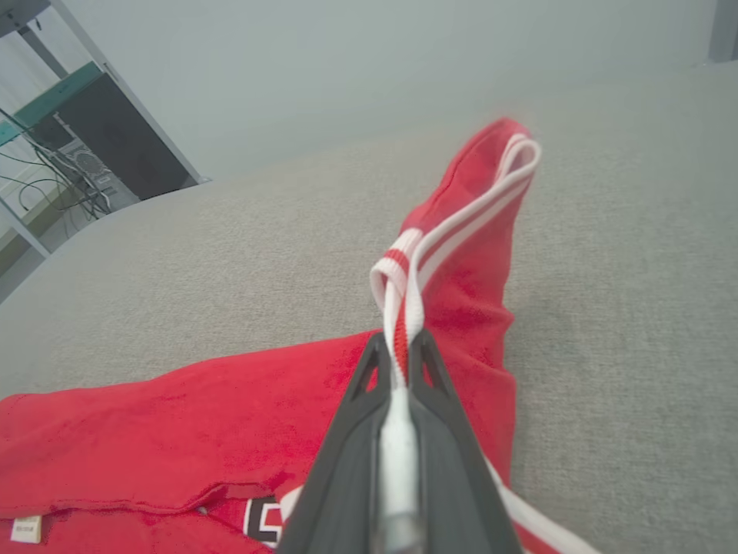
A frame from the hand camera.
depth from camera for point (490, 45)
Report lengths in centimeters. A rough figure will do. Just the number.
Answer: 51
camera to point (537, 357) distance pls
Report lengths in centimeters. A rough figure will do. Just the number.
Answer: 16
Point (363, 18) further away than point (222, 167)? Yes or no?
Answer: no
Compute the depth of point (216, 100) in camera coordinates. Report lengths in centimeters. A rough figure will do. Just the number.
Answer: 68
